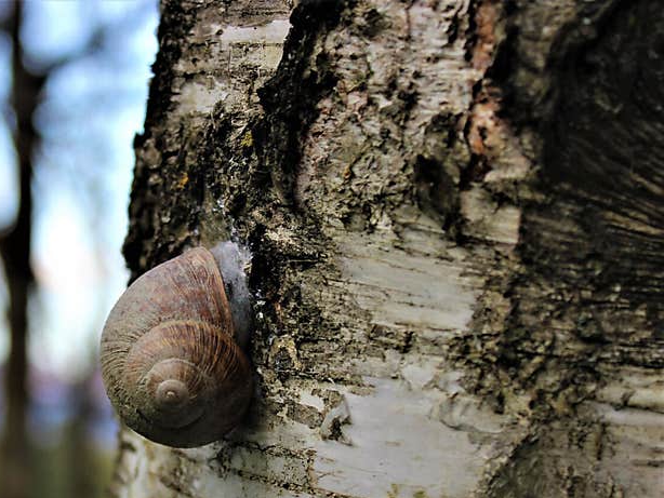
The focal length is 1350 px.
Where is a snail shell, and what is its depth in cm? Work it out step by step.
Location: (177, 353)
Edges: (175, 258), (180, 446)
Size in the image = √((180 - 175)² + (446 - 258)²) = 188 px
Real size ≈ 3.7 cm
Depth = focal length × real size / size in the image = 1350 × 3.7 / 188 = 26.6 cm
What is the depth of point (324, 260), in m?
0.26
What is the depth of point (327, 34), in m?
0.26
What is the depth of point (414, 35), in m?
0.26
